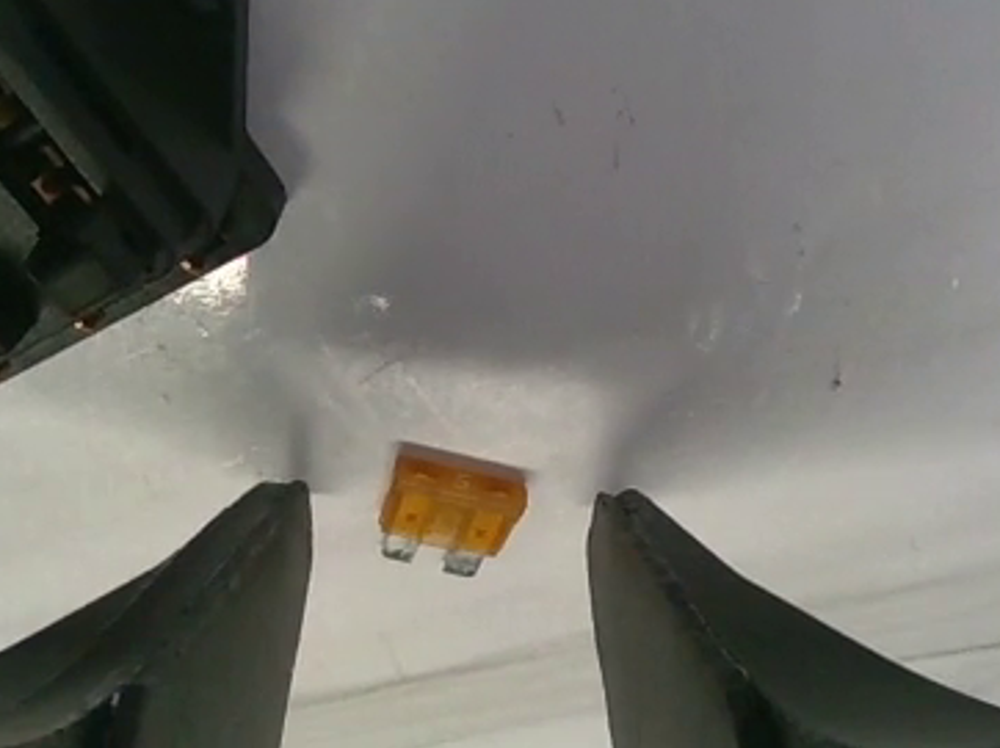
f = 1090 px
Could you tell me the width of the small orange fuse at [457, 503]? about 0.019m
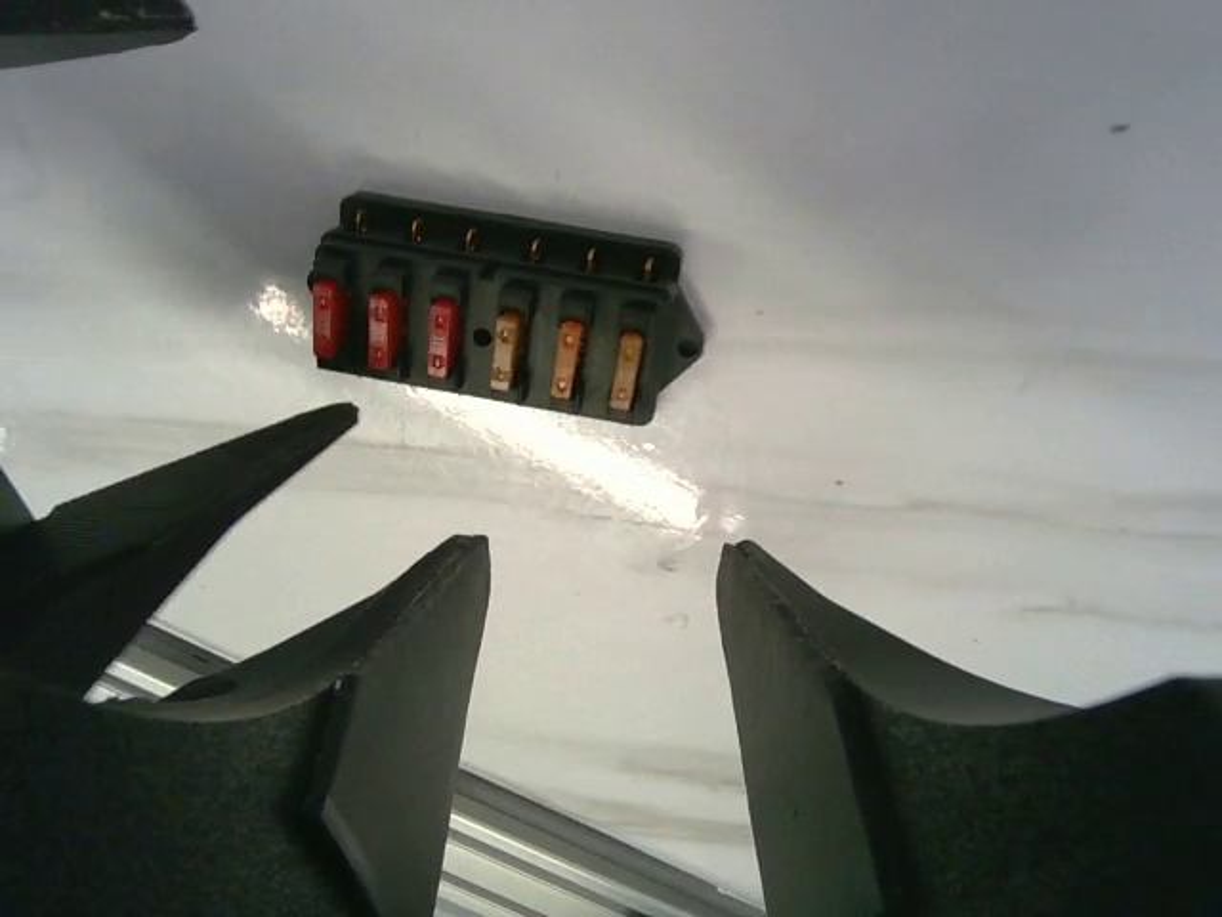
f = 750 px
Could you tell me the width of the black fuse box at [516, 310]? about 0.047m
